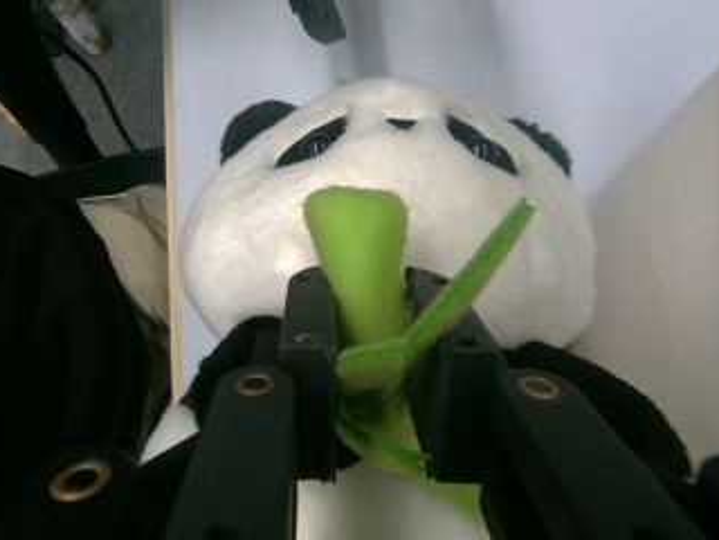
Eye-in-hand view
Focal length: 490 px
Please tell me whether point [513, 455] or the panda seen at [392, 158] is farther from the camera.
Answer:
Ranking point [513, 455] and the panda seen at [392, 158] by depth, the farther comes out as the panda seen at [392, 158].
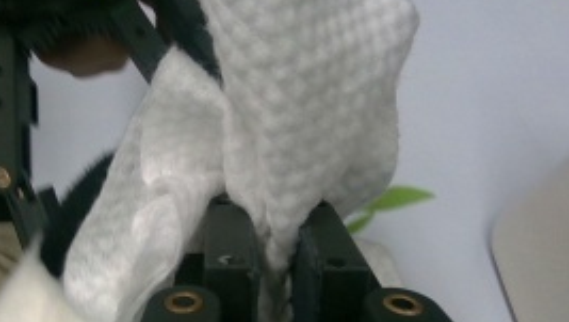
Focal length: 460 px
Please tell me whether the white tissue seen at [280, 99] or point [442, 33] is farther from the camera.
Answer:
Ranking the white tissue seen at [280, 99] and point [442, 33] by depth, the farther comes out as point [442, 33].
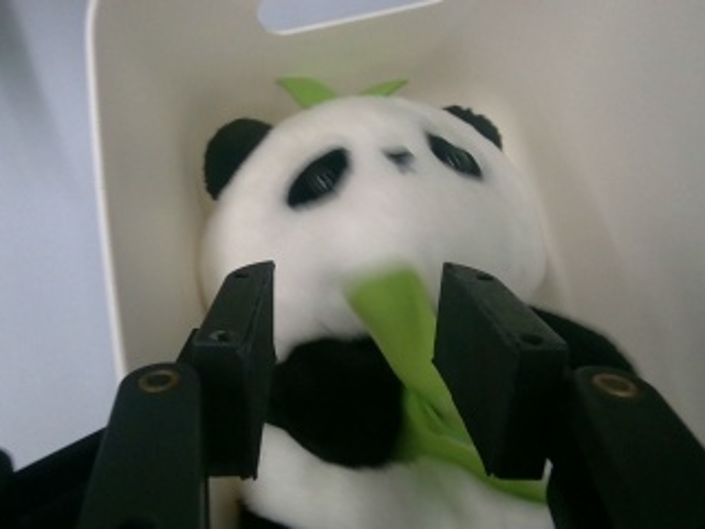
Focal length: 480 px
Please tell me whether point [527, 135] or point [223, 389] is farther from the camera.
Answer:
Ranking point [527, 135] and point [223, 389] by depth, the farther comes out as point [527, 135].
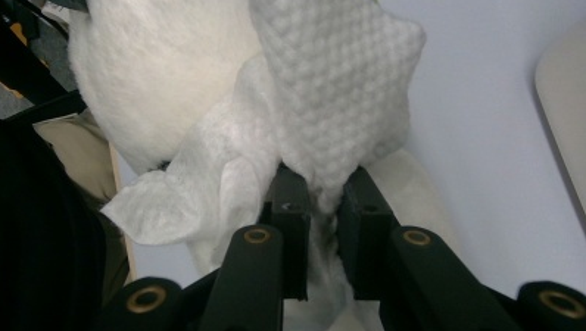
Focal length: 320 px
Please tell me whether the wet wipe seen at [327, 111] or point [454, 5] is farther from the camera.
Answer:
Ranking the wet wipe seen at [327, 111] and point [454, 5] by depth, the farther comes out as point [454, 5].
